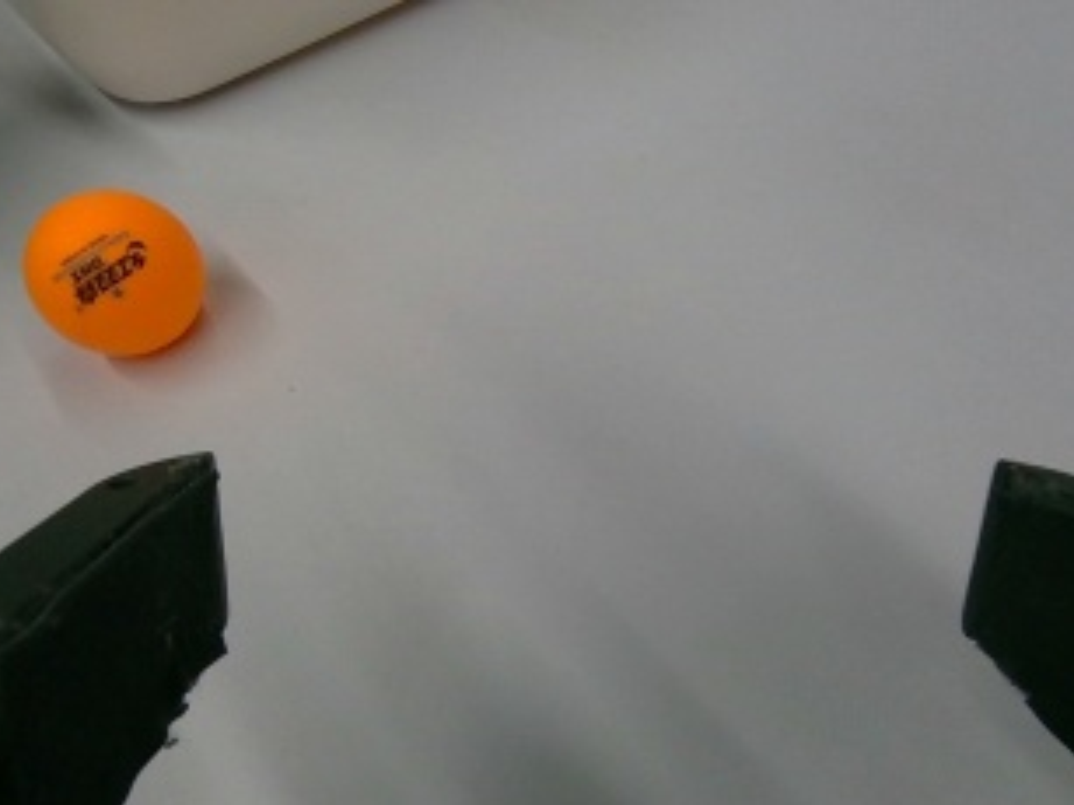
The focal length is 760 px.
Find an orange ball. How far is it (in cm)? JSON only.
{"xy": [113, 260], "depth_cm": 17.1}
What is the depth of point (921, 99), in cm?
23.8
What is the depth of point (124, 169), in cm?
25.0
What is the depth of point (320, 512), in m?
0.168
